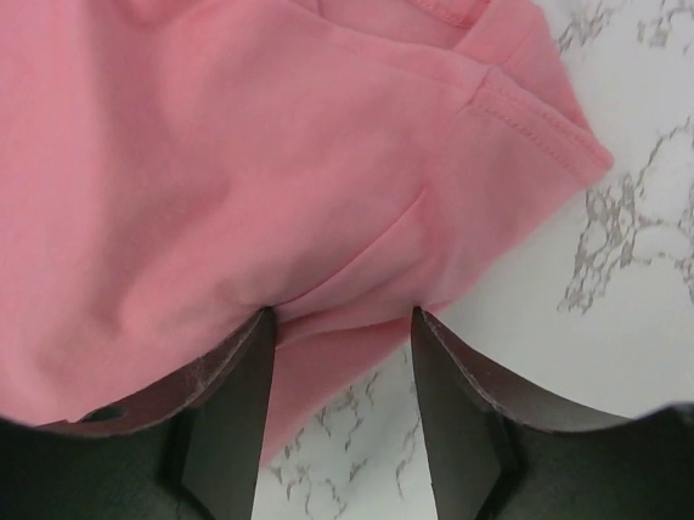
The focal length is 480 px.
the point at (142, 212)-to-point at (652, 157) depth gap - 2.2 cm
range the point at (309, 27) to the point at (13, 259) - 11.5 cm
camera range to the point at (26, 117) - 14.0 cm
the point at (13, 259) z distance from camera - 14.4 cm
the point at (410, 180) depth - 15.1 cm
